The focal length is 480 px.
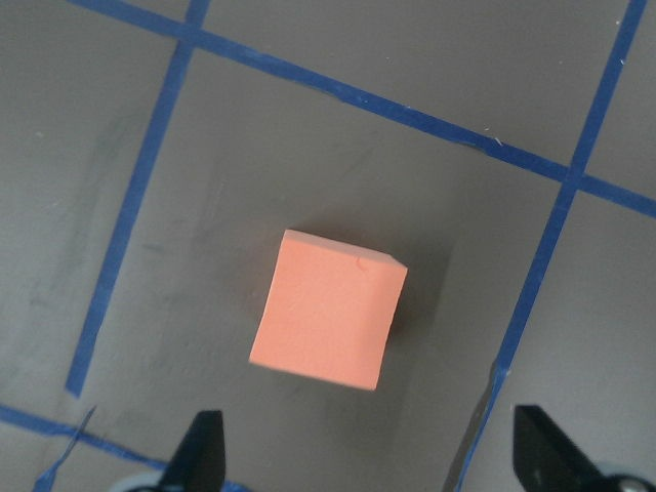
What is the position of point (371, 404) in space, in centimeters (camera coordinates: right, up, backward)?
(2.6, -9.5, -28.7)

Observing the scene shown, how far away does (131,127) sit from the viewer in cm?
26.5

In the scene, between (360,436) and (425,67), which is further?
(360,436)

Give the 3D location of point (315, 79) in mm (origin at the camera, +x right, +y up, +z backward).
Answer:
(-8, 94, -266)

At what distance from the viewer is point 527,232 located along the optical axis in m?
0.280

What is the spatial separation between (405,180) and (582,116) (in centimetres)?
10.9

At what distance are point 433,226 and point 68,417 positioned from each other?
24.2 cm

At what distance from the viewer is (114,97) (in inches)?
10.34

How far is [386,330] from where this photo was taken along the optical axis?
0.734 feet

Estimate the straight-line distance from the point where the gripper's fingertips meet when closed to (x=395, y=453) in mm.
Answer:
150

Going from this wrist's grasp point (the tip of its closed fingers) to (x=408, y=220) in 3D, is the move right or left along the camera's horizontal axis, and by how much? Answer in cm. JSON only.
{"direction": "right", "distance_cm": 3.4}

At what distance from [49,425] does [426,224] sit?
0.252m

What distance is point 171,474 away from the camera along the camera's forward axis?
0.111m

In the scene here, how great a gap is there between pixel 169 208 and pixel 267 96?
0.084m

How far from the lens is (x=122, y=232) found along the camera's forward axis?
270 millimetres

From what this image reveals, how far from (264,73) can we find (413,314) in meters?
0.162

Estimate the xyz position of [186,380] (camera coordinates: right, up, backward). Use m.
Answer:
(-0.084, -0.079, -0.281)

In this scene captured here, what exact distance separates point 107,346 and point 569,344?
10.83 inches

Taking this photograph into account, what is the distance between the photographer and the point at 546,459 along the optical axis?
12.2 centimetres

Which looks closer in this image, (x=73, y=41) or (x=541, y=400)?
(x=73, y=41)

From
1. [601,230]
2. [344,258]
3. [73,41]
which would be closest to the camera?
[344,258]

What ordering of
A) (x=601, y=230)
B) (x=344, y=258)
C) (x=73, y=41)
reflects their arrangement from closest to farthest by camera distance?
(x=344, y=258) < (x=73, y=41) < (x=601, y=230)

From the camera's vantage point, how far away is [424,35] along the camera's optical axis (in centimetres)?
26.6

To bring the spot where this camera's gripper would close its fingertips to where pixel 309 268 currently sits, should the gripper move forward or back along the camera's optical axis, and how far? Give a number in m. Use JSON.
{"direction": "forward", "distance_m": 0.058}

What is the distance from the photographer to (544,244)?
0.922 feet

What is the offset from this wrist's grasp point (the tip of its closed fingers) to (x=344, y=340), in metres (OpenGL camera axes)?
(-0.005, 0.014, -0.062)

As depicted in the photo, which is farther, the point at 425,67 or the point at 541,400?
the point at 541,400
